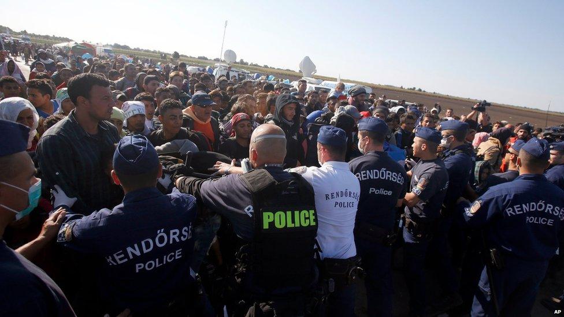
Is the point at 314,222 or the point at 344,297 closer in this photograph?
the point at 314,222

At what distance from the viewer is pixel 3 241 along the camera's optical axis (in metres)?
1.10

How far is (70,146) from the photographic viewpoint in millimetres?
2346

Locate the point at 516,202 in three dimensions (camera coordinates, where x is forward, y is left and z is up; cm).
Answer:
(296, -238, -45)

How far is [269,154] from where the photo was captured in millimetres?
2256

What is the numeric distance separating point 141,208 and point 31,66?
13.4 meters

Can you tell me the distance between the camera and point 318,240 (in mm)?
2672

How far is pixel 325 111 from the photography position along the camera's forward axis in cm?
751

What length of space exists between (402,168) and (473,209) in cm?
92

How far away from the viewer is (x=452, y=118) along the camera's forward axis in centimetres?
1000

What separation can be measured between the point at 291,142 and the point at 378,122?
188cm

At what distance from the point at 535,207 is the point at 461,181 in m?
1.15

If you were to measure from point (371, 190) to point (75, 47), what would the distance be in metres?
39.1

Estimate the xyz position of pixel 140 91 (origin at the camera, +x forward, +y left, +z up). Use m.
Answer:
(7.80, 3.78, 1.79)

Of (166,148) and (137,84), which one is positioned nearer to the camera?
(166,148)

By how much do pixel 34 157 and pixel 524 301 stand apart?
4997 mm

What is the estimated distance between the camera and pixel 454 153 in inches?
165

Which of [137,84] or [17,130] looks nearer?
[17,130]

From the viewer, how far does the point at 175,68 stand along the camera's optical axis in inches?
575

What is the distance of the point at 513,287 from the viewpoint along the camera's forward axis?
3057 millimetres

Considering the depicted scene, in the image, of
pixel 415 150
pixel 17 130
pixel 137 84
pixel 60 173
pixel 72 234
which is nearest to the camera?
pixel 17 130

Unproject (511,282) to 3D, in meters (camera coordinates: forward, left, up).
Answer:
(3.07, -2.41, -1.30)

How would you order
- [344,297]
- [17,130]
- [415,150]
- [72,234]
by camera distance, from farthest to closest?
1. [415,150]
2. [344,297]
3. [72,234]
4. [17,130]
